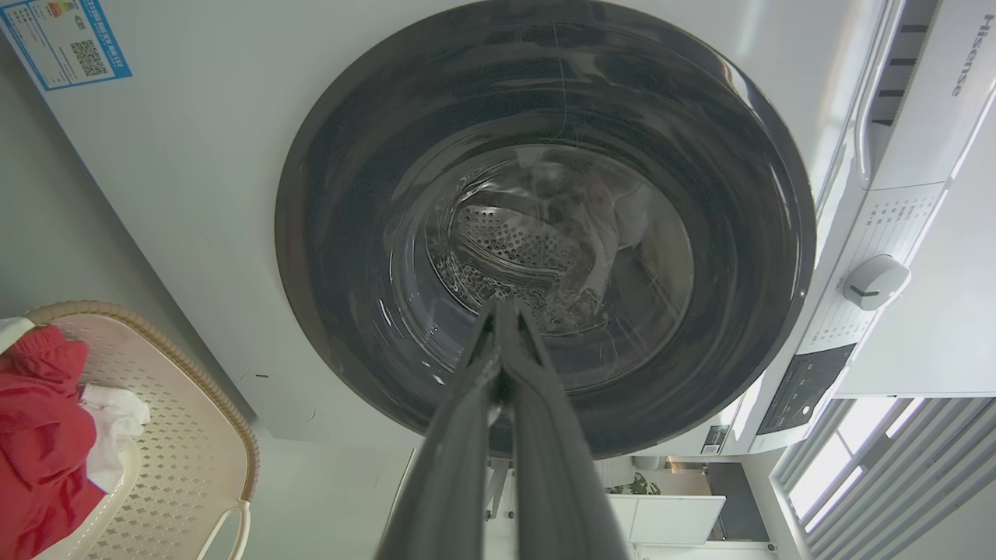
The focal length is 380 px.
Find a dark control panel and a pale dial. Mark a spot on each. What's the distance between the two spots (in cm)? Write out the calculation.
Dark control panel: pixel (806, 386), depth ≈ 48.6 cm
Pale dial: pixel (875, 281), depth ≈ 37.3 cm
Difference in the image plane ≈ 13.4 cm
Depth difference = 48.6 - 37.3 = 11.3 cm
Distance = sqrt(difference in the image plane^2 + depth difference^2) = sqrt(13.4^2 + 11.3^2) = 17.5 cm
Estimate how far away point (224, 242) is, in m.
0.398
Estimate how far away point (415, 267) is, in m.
0.398
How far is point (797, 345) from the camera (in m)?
0.436
